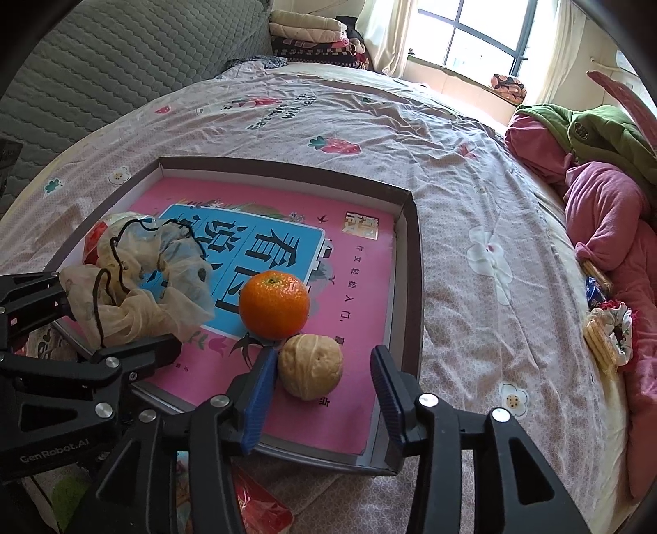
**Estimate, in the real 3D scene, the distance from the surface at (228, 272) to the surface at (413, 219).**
15.4 centimetres

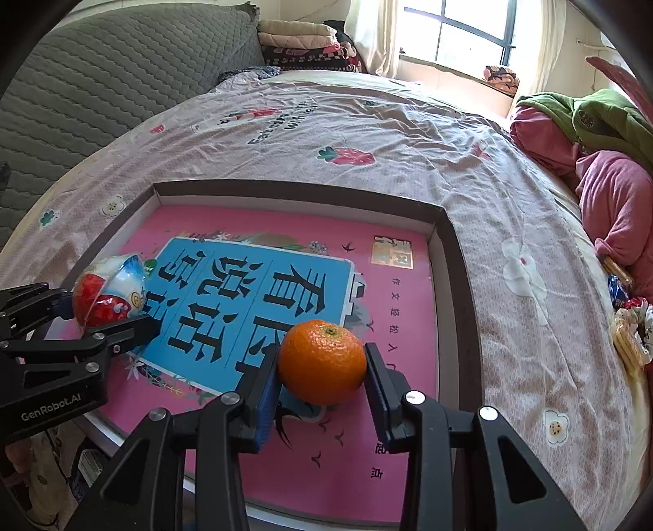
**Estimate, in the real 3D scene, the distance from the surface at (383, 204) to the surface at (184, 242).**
17.8 centimetres

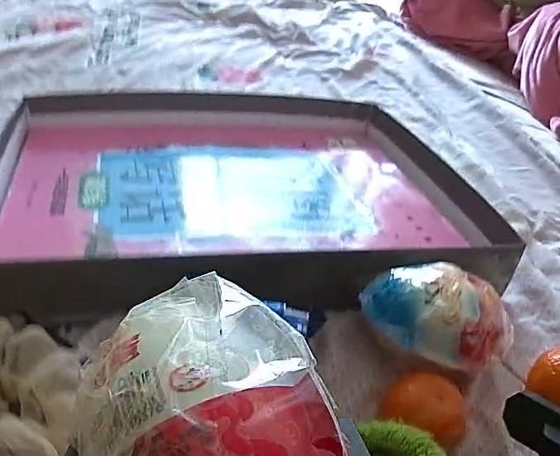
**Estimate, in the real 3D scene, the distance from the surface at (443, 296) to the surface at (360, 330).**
4.7 centimetres

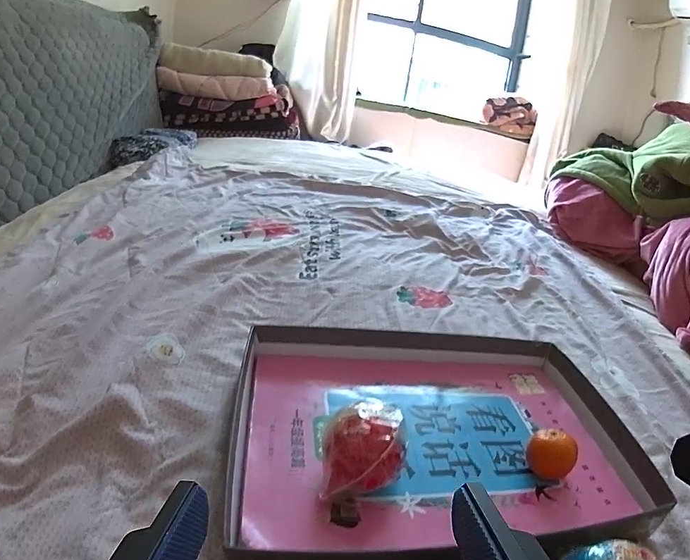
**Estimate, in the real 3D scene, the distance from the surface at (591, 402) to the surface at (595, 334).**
23.8 centimetres

